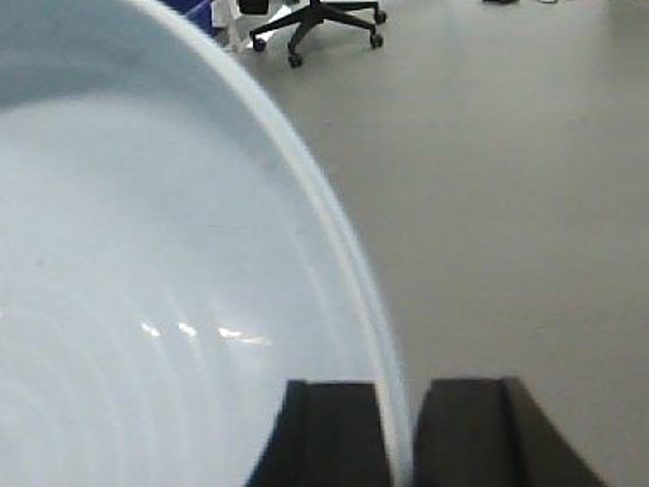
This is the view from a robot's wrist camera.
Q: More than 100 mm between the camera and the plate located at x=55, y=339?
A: Yes.
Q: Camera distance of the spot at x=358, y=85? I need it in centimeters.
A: 325.6 cm.
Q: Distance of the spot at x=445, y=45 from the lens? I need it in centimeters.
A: 348.1 cm.
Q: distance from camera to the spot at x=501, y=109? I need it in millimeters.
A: 2765 mm.
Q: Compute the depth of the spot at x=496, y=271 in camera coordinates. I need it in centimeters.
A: 193.3 cm.
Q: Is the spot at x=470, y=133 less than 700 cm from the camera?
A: Yes.
